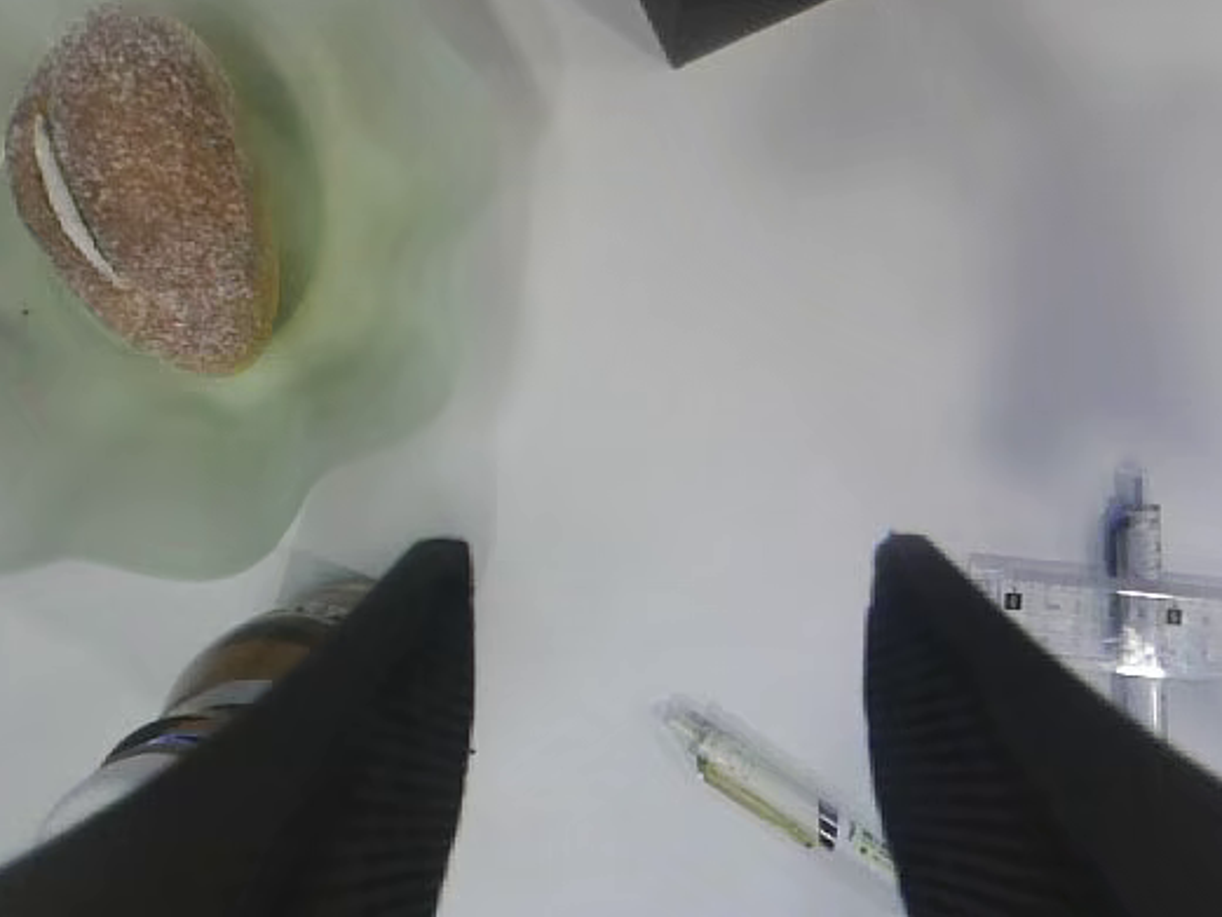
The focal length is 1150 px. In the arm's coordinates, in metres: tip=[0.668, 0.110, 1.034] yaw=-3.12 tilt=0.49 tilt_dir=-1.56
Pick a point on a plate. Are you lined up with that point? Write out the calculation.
Plate: pixel (50, 442)
Going straight down, the gripper lands at: (653, 510)
Error right in the image ≈ -0.184 m
Error up in the image ≈ 0.020 m
Image right, in the arm's axes = (cos(yaw), sin(yaw)) = (cos(-3.12), sin(-3.12)) = (-1.000, -0.022)
Image up, in the arm's axes = (-sin(yaw), cos(yaw)) = (0.022, -1.000)
Move = error right · image right + error up · image up = -0.184 · (-1.000, -0.022) + 0.020 · (0.022, -1.000) = (0.184, -0.016) m
Goal = tip + move = (0.668, 0.110) + (0.184, -0.016) = (0.852, 0.094) m
Distance to move = √(0.184² + (-0.016)²) = 0.185 m
Lined up (within 0.02 m)? 0.185 ≥ 0.02, so no
